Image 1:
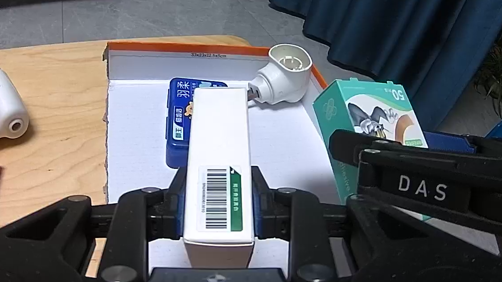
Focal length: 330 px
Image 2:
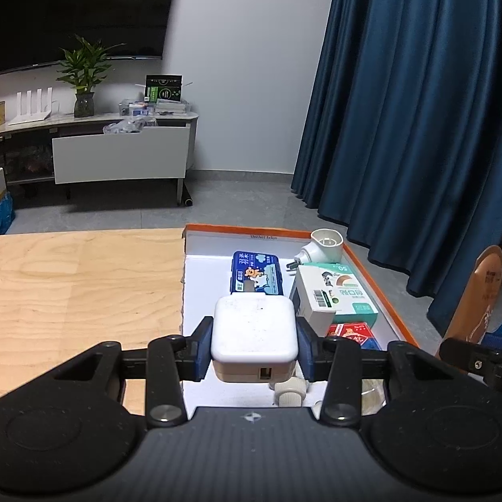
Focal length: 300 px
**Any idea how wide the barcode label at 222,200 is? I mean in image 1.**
Approx. 1.5 cm.

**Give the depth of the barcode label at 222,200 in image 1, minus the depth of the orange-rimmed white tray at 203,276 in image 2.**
-26.7 cm.

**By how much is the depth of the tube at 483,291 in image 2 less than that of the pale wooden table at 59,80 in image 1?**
19.1 cm.

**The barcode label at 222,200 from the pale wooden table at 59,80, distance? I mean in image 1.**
Approx. 29.2 cm.

